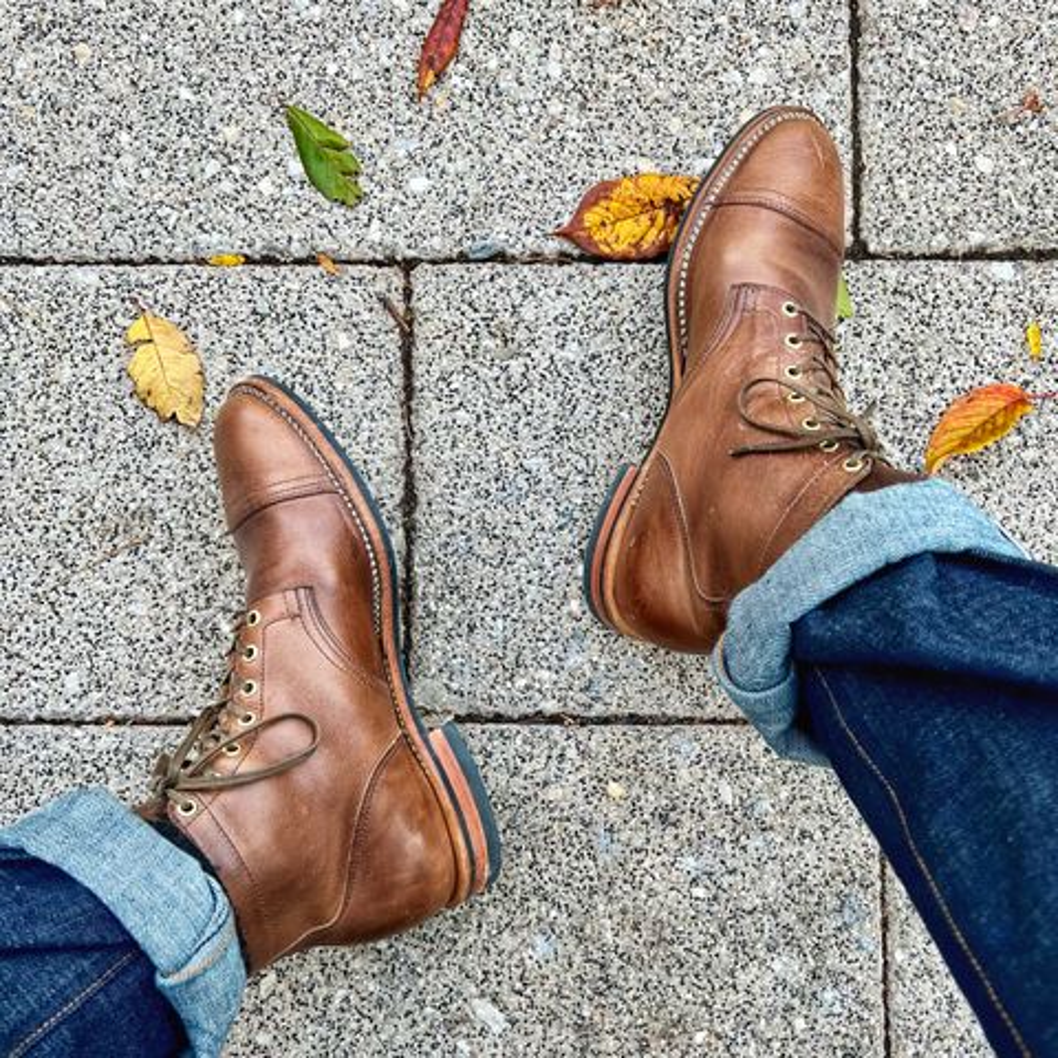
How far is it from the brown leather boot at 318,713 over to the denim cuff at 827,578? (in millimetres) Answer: Roughly 289 mm.
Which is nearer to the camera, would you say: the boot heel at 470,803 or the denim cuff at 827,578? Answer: The denim cuff.
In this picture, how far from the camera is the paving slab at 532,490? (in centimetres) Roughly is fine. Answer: Roughly 101 cm.
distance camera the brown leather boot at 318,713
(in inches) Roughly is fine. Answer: Roughly 37 in.
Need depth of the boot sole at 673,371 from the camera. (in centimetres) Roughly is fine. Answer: Roughly 99 cm.
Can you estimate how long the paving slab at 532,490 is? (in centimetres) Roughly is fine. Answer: Roughly 25 cm.
